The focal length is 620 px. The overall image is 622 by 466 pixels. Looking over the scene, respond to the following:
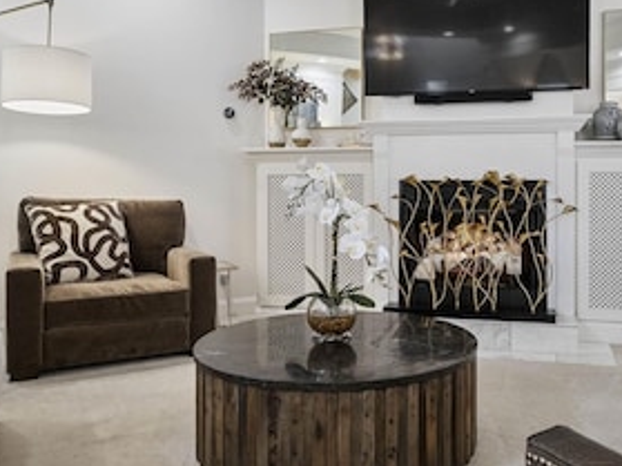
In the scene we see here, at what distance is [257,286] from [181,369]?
1256 millimetres

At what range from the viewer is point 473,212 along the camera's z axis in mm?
3712

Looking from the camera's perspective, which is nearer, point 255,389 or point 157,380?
point 255,389

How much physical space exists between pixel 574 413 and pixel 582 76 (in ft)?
6.52

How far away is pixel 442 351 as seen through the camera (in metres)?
2.01

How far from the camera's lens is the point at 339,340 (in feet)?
7.20

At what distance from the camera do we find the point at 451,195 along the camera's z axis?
377cm

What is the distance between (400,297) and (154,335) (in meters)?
1.44

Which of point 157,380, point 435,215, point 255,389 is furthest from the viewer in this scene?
point 435,215

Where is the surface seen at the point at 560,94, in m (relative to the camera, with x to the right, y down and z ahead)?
(1.54, -0.85, 3.59)

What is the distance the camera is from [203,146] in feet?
14.7

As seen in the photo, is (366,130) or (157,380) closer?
(157,380)

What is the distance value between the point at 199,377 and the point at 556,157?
253 cm

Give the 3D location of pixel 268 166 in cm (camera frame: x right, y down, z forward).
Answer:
(-27, -49, 447)

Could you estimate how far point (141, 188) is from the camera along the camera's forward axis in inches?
171

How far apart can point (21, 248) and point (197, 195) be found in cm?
114

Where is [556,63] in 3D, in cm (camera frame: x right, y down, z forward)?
(148, -102, 350)

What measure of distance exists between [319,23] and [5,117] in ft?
6.86

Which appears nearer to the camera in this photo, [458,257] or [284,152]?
[458,257]

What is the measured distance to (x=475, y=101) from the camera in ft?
12.4

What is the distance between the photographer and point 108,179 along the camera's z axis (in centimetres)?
423

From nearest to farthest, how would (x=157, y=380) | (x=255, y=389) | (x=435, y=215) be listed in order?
(x=255, y=389) → (x=157, y=380) → (x=435, y=215)

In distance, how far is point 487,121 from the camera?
3.69 meters
